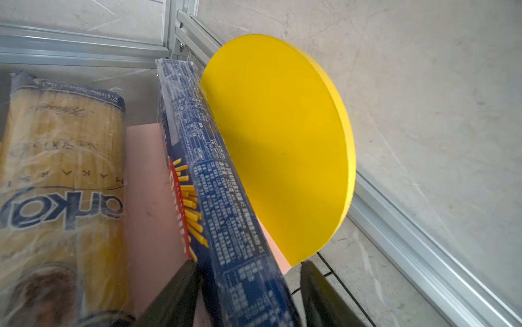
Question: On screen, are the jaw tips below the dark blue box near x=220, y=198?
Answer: Yes.

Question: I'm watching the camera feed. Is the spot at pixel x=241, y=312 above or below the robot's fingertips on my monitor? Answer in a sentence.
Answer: The spot at pixel x=241, y=312 appears below the robot's fingertips in the 2D image.

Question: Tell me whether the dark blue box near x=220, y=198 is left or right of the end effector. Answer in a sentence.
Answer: To reach the dark blue box near x=220, y=198, the hand has to go left.

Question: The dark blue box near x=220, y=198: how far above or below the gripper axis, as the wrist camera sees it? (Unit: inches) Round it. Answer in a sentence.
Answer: According to the wrist camera, the dark blue box near x=220, y=198 sits relative to the claw's center line at 1 inch up.

